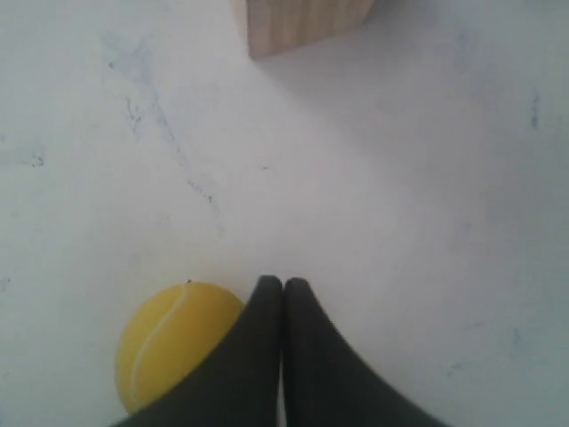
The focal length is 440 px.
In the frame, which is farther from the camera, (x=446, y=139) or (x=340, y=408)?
(x=446, y=139)

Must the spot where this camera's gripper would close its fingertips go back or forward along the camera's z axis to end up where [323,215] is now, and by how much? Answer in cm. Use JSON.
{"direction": "forward", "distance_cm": 9.9}

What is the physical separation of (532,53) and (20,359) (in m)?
0.295

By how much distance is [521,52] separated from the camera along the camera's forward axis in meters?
0.229

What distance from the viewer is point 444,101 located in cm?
22.6

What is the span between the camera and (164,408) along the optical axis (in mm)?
61

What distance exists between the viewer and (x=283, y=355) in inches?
3.87

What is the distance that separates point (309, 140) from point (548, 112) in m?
0.125

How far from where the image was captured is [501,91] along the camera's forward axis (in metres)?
0.228

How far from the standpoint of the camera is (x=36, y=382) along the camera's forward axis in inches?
8.15

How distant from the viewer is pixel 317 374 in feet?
0.240

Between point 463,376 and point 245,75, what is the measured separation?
0.186 metres

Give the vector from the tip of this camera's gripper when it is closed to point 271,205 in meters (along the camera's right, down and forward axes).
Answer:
(-0.005, -0.026, 0.098)

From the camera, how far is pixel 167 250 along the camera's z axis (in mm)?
214

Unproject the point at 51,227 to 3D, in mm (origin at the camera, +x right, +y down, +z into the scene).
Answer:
(-111, 15, 211)

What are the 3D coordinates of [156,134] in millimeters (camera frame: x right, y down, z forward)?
(-63, -30, 216)

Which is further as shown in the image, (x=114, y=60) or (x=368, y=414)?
(x=114, y=60)

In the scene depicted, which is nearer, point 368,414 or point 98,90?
point 368,414

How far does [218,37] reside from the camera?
22.0 cm

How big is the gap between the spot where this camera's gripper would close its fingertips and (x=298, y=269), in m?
0.098

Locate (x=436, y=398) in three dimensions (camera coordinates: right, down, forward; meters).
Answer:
(0.076, 0.101, 0.219)

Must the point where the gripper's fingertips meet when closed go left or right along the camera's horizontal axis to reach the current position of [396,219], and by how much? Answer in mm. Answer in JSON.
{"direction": "right", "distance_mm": 58}

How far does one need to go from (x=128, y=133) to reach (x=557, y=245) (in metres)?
0.224

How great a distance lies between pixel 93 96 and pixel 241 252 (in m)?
0.105

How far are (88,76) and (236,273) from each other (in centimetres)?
12.1
